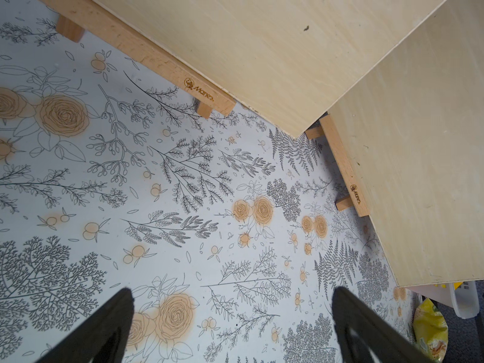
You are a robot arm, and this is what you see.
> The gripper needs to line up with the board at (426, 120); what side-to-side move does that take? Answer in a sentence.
It's 304 mm right.
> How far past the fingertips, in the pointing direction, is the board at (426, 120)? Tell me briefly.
259 mm forward.
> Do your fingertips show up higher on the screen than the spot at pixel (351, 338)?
Yes.
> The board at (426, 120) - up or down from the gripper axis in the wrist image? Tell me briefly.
In the picture, up.
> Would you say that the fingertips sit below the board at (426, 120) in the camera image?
Yes.
